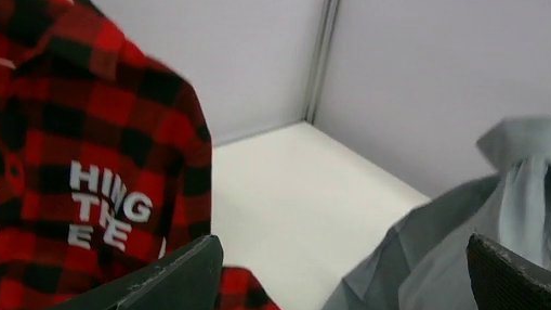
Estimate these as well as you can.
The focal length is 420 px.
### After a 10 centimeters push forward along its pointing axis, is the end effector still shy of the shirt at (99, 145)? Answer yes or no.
yes

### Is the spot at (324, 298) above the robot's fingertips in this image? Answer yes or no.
No.

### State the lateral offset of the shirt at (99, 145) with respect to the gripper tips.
To line the gripper up with the shirt at (99, 145), it needs to move 26.2 centimeters left.

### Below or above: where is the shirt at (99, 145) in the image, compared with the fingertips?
In the image, the shirt at (99, 145) is above the fingertips.

